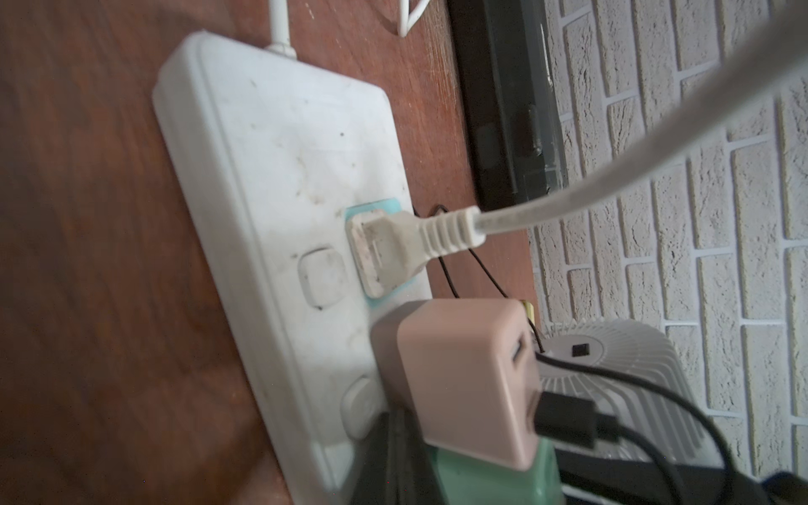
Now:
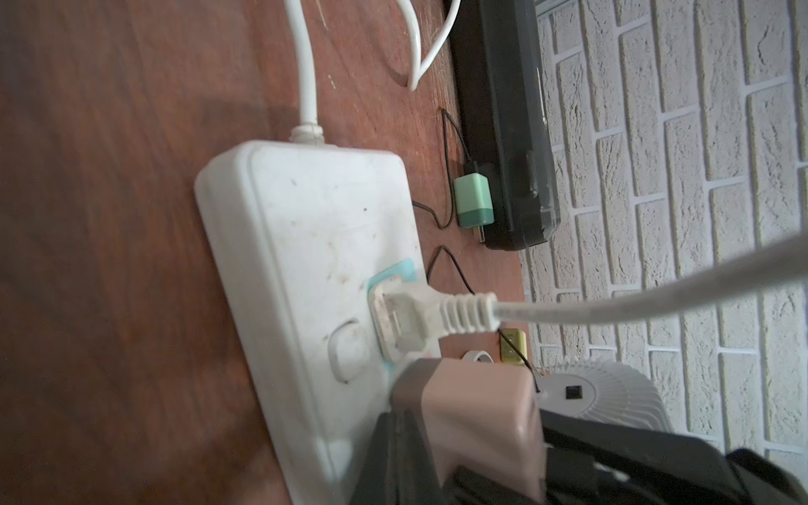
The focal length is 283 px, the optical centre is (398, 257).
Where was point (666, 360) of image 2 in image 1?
[684, 335]
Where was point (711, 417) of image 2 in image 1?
[733, 393]
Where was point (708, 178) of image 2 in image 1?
[730, 139]
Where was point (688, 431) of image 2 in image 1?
[708, 407]
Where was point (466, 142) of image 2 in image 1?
[465, 103]
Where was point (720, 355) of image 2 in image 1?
[742, 327]
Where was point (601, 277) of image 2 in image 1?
[613, 251]
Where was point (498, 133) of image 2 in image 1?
[498, 88]
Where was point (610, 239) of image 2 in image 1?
[623, 210]
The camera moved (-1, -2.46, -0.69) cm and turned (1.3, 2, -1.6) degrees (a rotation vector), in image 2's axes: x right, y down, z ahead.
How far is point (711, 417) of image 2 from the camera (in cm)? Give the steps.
Match in image 1: (733, 393)
Lens distortion: small, but non-square pixels can throw off triangulation
Depth by eye ≈ 51.0 cm
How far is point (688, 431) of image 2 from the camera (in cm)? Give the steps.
Match in image 1: (708, 407)
Lens distortion: small, but non-square pixels can throw off triangulation
Depth by eye ≈ 53.0 cm
